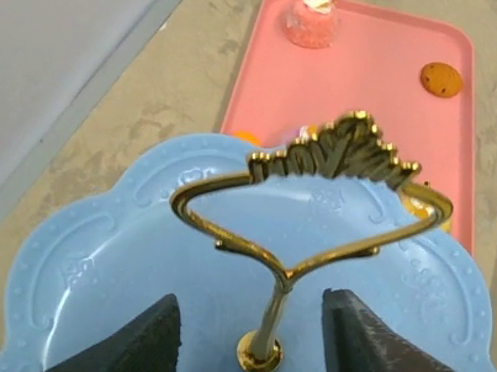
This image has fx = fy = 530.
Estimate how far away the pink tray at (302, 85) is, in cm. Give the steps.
True span ~ 23.8 cm
Edge pixels: (251, 37), (474, 145)
Apparent span = sqrt((474 - 251)**2 + (145 - 37)**2) = 248 px
Distance = focal length * true span / apparent span = 530 * 23.8 / 248 = 50.9 cm
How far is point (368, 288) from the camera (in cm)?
18.3
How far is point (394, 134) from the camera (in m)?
0.483
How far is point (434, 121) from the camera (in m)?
0.497
